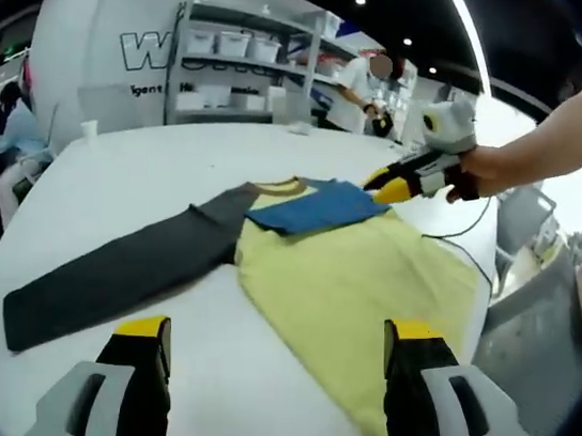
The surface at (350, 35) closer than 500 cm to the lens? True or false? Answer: True
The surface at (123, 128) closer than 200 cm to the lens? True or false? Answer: True
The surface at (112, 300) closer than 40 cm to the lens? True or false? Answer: True
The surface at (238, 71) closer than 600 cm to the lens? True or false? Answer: True
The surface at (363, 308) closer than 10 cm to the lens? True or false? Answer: False
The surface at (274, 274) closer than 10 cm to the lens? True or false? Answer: False
